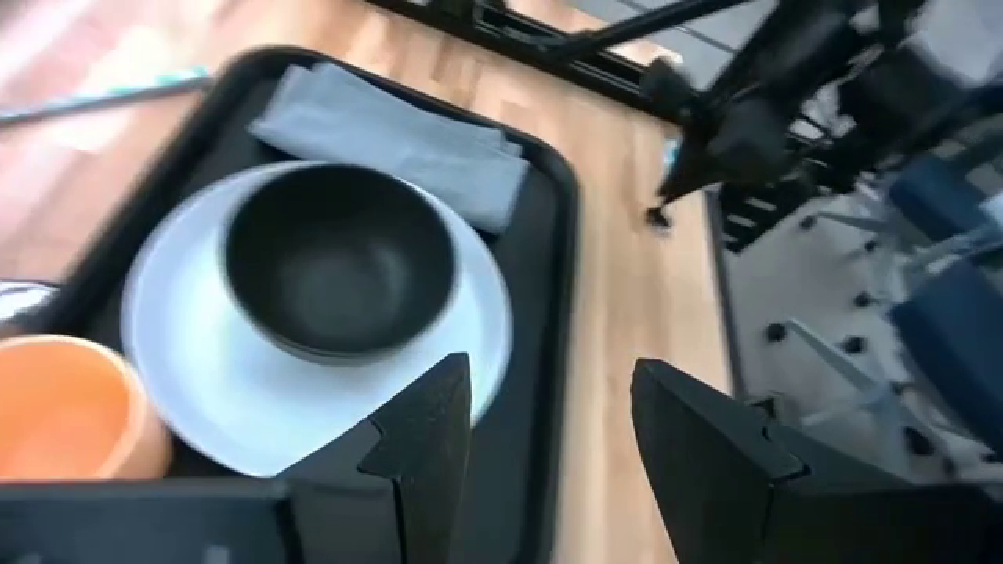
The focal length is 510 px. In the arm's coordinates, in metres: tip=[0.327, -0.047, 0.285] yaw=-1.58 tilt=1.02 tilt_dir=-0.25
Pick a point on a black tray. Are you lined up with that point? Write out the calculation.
Black tray: at (510, 494)
Going straight down, the gripper lands at: (365, 557)
Offset right in the picture ≈ 0.098 m
Offset up in the picture ≈ 0.046 m
Picture right, in the arm's axes = (cos(yaw), sin(yaw)) = (cos(-1.58), sin(-1.58)) = (-0.009, -1.000)
Picture up, in the arm's axes = (-sin(yaw), cos(yaw)) = (1.000, -0.009)
Move = offset right * picture right + offset up * picture up = 0.098 * (-0.009, -1.000) + 0.046 * (1.000, -0.009) = (0.045, -0.098) m
Goal = tip + move = (0.327, -0.047) + (0.045, -0.098) = (0.372, -0.145) m
Length of the move = sqrt(0.045^2 + (-0.098)^2) = 0.108 m
Lined up (within 0.02 m)? 0.108 >= 0.02, so no
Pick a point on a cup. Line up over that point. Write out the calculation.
Cup: at (82, 425)
Going straight down, the gripper lands at: (365, 557)
Offset right in the picture ≈ -0.177 m
Offset up in the picture ≈ 0.057 m
Picture right, in the arm's axes = (cos(yaw), sin(yaw)) = (cos(-1.58), sin(-1.58)) = (-0.009, -1.000)
Picture up, in the arm's axes = (-sin(yaw), cos(yaw)) = (1.000, -0.009)
Move = offset right * picture right + offset up * picture up = -0.177 * (-0.009, -1.000) + 0.057 * (1.000, -0.009) = (0.059, 0.176) m
Goal = tip + move = (0.327, -0.047) + (0.059, 0.176) = (0.386, 0.129) m
Length of the move = sqrt(0.059^2 + 0.176^2) = 0.186 m
Lined up already (within 0.02 m)? 0.186 >= 0.02, so no
